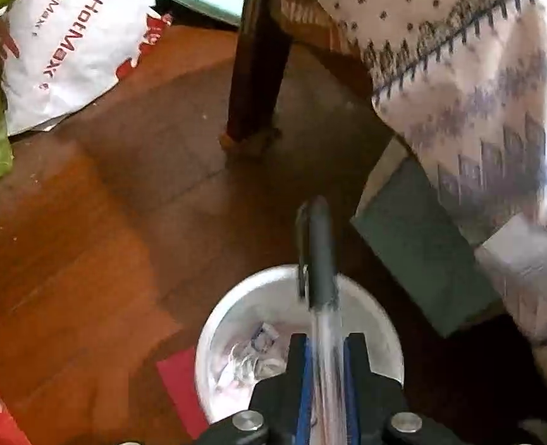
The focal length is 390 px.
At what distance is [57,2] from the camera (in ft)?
1.534

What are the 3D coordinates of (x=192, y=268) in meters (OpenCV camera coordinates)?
(-0.114, 0.063, 0.533)

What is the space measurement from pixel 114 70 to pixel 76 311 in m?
0.417

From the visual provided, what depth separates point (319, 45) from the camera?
1.032ft

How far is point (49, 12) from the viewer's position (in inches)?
18.56

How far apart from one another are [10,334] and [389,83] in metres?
0.560

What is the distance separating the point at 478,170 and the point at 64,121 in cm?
65.2

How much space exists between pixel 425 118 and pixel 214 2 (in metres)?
0.626

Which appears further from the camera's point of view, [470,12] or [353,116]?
[353,116]

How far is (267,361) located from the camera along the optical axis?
0.459m

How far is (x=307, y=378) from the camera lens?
0.097 meters

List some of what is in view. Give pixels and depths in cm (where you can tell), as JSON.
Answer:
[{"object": "red card", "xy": [182, 391], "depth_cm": 45.7}, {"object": "wooden bed leg", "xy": [261, 49], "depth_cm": 45.0}, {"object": "white HotMax bag", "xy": [78, 43], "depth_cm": 52.7}, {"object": "white round bin", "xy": [229, 328]}, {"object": "black cap", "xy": [321, 277], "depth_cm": 13.1}]

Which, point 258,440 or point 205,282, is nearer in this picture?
point 258,440

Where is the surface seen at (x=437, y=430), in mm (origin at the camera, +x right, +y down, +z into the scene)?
(33, 43, 67)

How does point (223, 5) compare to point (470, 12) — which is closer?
point (470, 12)

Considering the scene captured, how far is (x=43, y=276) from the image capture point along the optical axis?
19.35 inches

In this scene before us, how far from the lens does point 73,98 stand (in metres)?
0.588

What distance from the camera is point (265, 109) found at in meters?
0.576
